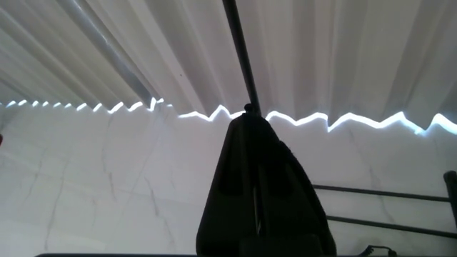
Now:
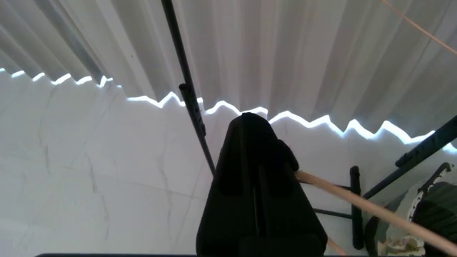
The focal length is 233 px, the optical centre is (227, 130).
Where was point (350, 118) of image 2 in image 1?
[435, 113]
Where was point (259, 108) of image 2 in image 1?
[316, 114]
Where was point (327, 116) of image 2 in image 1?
[401, 113]
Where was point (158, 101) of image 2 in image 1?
[208, 115]
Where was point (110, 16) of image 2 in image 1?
[157, 41]
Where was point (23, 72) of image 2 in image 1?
[85, 104]
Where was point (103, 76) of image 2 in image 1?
[153, 99]
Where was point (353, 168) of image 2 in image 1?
[449, 173]
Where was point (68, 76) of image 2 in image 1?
[121, 104]
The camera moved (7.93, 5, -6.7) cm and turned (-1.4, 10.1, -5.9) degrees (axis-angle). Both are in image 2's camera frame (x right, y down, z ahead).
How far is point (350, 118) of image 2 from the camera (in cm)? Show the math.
Same point in image 1: (435, 113)
Lens distortion: small
Corrected for the turn = (435, 113) rotated by (1.4, -10.1, 5.9) degrees = (372, 127)
Disparity in x = 372 − 350 = 22 px
Pixels from centre = 372 − 227 = 145 px
Depth = (focal length × move right − pixels from centre × move ahead) / disparity = (233 × 7.93 − 145 × (-6.7)) / 22 = (1847.69 − (-971.5)) / 22 = 2819.19 / 22 = 128.1 cm
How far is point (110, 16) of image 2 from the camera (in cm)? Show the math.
Same point in image 1: (157, 41)
Lens distortion: small
Corrected for the turn = (157, 41) rotated by (1.4, -10.1, 5.9) degrees = (119, 18)
Disparity in x = 119 − 110 = 9 px, too small to triangulate
Depth ≈ 108.2 cm
